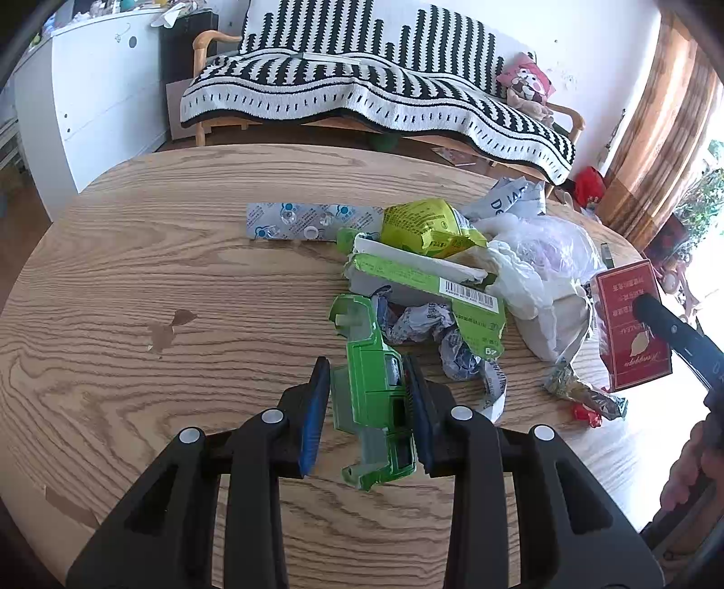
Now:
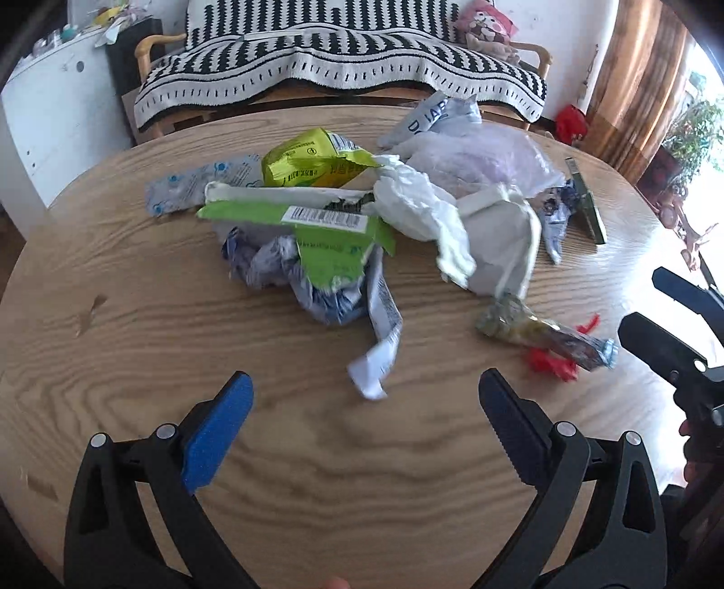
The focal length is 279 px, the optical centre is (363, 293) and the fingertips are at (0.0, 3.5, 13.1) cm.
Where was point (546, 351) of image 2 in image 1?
[581, 405]
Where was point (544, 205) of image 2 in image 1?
[586, 286]
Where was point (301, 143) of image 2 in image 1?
[435, 214]
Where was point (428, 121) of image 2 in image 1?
[509, 202]
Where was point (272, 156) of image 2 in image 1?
[401, 217]
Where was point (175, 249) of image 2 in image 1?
[280, 281]
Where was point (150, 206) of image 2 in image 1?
[252, 226]
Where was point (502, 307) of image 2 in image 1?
[560, 372]
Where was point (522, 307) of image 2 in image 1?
[573, 372]
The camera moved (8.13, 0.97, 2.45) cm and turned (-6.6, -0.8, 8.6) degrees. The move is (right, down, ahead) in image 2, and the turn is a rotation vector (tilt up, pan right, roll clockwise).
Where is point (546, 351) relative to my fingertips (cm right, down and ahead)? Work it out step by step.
Match in image 1: (581, 405)
Lens distortion: too large to triangulate
Depth: about 14.0 cm
Right of the camera: about 11.1 cm
Down from the camera: about 3.5 cm
Offset = (right, down, depth) - fingertips = (11.1, 3.5, 14.0) - (0.0, 3.5, 13.1) = (11.1, 0.0, 0.9) cm
Between the fingers? no
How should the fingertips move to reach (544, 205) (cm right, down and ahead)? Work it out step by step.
Match in image 1: (586, 286)
Lens distortion: too large to triangulate
Depth: about 21.0 cm
Right of the camera: about 16.8 cm
Down from the camera: about -8.1 cm
Offset = (right, down, depth) - fingertips = (16.8, -8.1, 21.0) - (0.0, 3.5, 13.1) = (16.8, -11.6, 7.9) cm
Between the fingers? no
